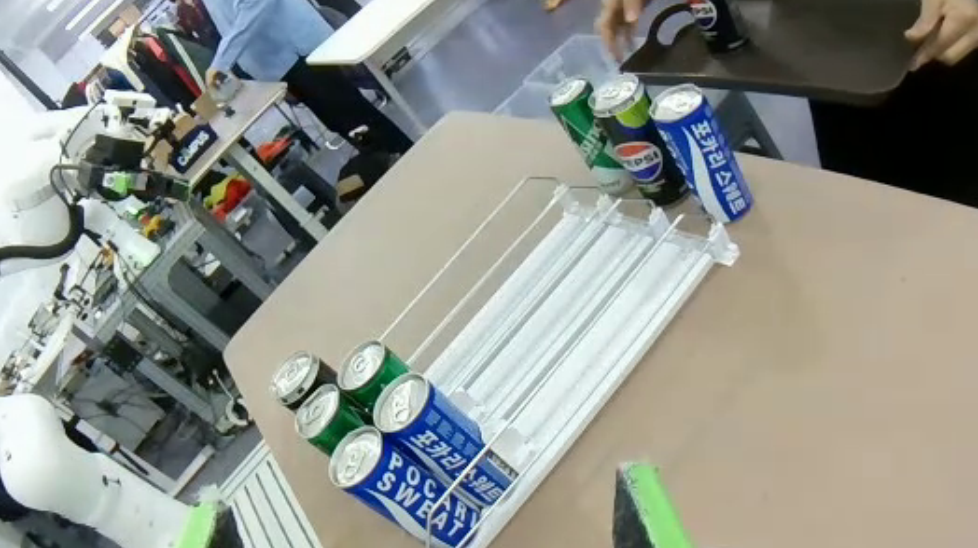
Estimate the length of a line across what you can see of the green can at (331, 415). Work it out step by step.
True size: about 4.8 cm
Edge pixels: (306, 439), (347, 401)
Size in pixels = sqrt((347 - 306)^2 + (439 - 401)^2) = 56 px
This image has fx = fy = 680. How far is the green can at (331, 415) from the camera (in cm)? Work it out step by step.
Depth = focal length * true size / size in pixels = 680 * 4.8 / 56 = 58.3 cm
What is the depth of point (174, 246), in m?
2.399
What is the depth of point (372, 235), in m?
1.048
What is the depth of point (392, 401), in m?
0.507
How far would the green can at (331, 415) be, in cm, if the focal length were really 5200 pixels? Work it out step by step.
Depth = focal length * true size / size in pixels = 5200 * 4.8 / 56 = 445.7 cm
